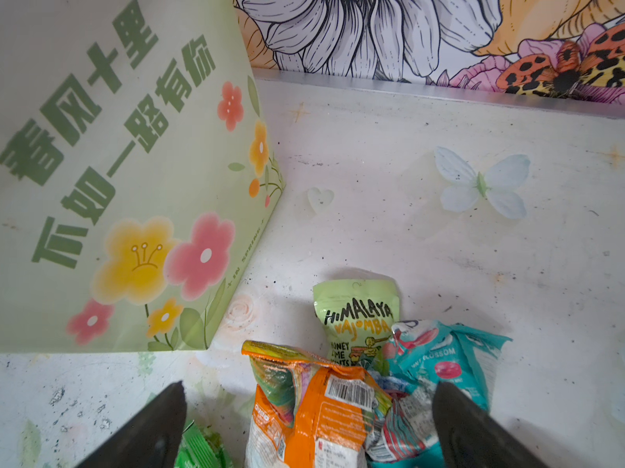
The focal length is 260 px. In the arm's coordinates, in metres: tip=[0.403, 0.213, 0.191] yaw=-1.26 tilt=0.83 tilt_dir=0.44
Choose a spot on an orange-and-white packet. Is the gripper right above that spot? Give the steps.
Orange-and-white packet: pixel (319, 412)
Spot straight below the gripper: (328, 374)
Error right in the picture ~ -0.006 m
Error up in the picture ~ -0.022 m
Picture right, in the arm's axes = (cos(yaw), sin(yaw)) = (cos(-1.26), sin(-1.26)) = (0.306, -0.952)
Picture up, in the arm's axes = (-sin(yaw), cos(yaw)) = (0.952, 0.306)
Move = error right * picture right + error up * picture up = -0.006 * (0.306, -0.952) + (-0.022) * (0.952, 0.306) = (-0.023, -0.001) m
Target = tip + move = (0.403, 0.213) + (-0.023, -0.001) = (0.380, 0.212) m
Distance to move = sqrt((-0.023)**2 + (-0.001)**2) = 0.023 m
Lined up (within 0.02 m)? 0.023 >= 0.02, so no
